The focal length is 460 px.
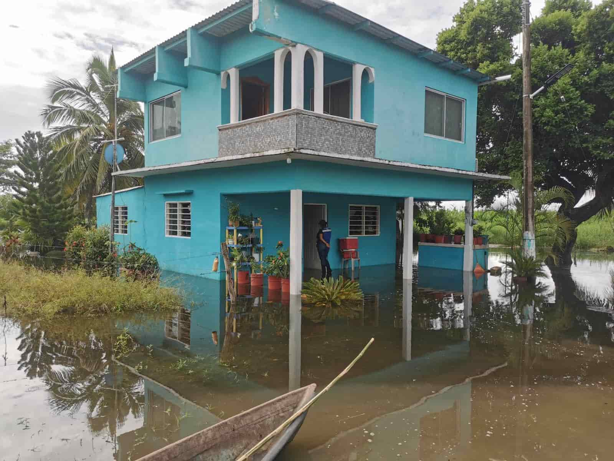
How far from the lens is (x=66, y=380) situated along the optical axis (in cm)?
572

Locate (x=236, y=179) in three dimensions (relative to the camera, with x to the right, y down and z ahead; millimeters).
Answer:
(-1835, -1343, 12164)

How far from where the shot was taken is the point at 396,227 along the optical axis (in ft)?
60.5

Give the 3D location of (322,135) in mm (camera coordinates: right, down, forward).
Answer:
(342, -2141, 10461)

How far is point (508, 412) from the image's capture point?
4969mm

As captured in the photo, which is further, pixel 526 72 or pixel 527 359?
pixel 526 72

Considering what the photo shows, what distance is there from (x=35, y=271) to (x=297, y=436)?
33.6 ft

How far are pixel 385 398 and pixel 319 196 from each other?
1037cm

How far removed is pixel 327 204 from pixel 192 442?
12.3m

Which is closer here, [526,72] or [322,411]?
[322,411]

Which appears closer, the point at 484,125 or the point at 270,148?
the point at 270,148

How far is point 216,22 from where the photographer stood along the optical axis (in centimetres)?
1128

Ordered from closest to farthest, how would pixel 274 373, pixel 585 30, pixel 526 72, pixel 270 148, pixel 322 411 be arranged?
pixel 322 411 → pixel 274 373 → pixel 270 148 → pixel 526 72 → pixel 585 30

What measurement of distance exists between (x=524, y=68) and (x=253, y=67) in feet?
27.3

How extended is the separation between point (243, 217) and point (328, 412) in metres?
8.40

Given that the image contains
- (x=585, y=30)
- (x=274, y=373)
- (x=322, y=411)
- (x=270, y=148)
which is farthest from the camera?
(x=585, y=30)

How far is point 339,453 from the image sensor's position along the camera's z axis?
414cm

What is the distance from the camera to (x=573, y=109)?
16969 mm

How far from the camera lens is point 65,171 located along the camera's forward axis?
2300 cm

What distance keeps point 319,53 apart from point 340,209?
623 centimetres

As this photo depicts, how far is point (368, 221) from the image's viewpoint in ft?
55.6

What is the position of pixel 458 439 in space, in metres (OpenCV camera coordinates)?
(1.44, 1.98, 4.40)

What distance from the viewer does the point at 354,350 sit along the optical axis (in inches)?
279
